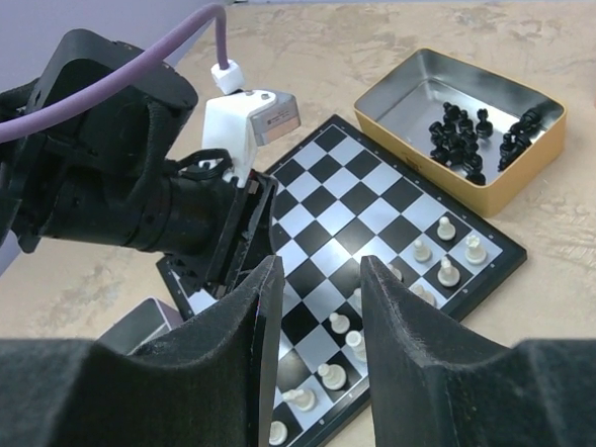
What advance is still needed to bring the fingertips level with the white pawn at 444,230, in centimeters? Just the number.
15.7
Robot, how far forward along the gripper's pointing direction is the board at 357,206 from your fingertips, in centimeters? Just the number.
21.1
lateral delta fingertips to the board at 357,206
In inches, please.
1.3 right
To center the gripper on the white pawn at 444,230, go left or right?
right
